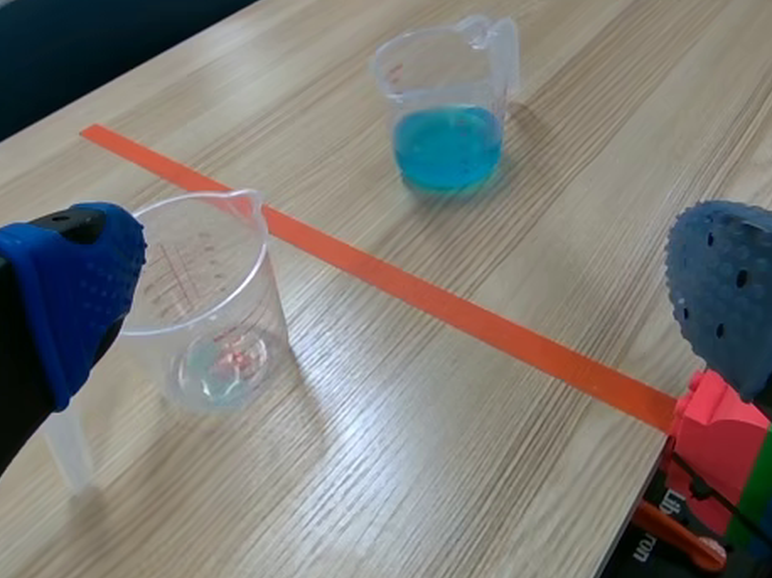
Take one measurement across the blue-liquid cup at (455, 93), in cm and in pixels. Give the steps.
Real size ≈ 11.2 cm
Opposite edges: (439, 29), (478, 183)
Apparent size = √((478 − 439)² + (183 − 29)²) = 159 px
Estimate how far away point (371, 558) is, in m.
0.279
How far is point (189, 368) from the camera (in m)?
0.307
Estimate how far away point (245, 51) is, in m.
0.696
